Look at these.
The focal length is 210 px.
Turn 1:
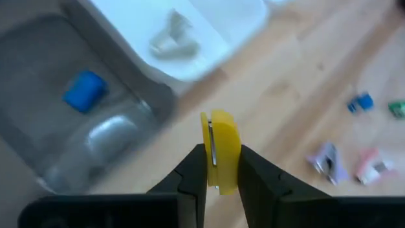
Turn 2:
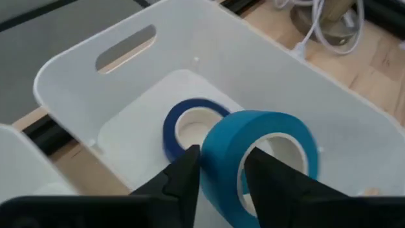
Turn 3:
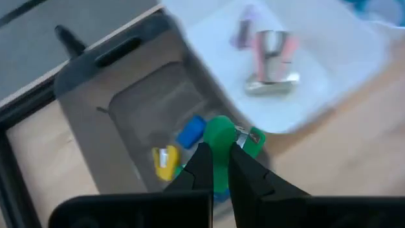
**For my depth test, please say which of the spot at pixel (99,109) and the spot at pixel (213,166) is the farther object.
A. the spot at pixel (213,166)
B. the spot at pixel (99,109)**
B

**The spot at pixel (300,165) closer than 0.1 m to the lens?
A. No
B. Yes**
A

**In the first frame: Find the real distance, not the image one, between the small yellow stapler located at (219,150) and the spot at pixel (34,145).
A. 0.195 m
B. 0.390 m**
A

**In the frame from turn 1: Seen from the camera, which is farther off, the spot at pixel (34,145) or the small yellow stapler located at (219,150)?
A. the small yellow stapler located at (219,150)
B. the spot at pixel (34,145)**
B

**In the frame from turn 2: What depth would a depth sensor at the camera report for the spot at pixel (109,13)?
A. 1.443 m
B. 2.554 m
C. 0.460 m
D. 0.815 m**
A

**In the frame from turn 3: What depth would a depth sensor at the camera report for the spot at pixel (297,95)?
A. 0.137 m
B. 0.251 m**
B

